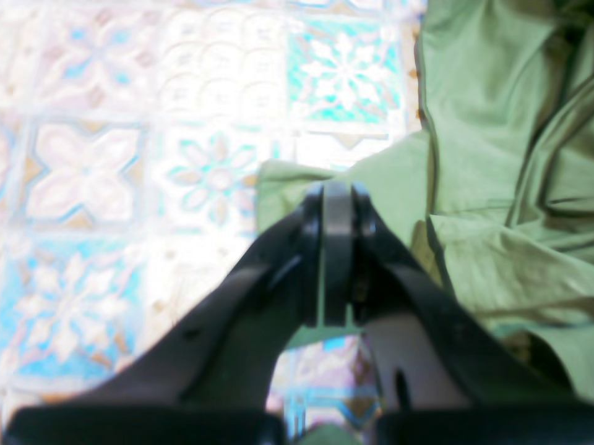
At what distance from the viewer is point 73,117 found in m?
0.263

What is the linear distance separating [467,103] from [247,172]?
7.50 inches

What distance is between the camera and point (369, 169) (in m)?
0.255

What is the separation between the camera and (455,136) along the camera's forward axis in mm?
261

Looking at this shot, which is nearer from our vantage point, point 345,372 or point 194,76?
point 345,372

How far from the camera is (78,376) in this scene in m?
0.221

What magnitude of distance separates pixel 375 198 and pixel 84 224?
203 mm

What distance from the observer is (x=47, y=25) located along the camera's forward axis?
0.282 meters

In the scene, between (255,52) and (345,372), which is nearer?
(345,372)

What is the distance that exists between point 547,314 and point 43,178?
1.185 ft

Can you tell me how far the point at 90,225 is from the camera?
244mm

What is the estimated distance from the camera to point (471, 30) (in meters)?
0.285

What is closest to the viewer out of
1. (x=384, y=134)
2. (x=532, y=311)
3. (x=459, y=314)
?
(x=459, y=314)

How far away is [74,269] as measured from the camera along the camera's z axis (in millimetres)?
237

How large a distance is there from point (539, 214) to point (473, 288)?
0.087 metres

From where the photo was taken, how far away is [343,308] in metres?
0.101

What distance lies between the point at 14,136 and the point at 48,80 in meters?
0.048

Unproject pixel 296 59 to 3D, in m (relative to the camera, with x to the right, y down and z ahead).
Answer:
(0.001, -0.133, 0.276)

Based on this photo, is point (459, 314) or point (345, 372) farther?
point (345, 372)

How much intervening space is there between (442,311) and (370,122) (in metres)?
0.224

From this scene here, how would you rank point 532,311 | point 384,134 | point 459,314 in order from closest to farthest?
1. point 459,314
2. point 532,311
3. point 384,134

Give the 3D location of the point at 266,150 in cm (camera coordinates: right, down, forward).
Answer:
(-2.2, -5.4, 25.7)

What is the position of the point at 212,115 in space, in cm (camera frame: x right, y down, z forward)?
(-6.2, -8.1, 26.3)
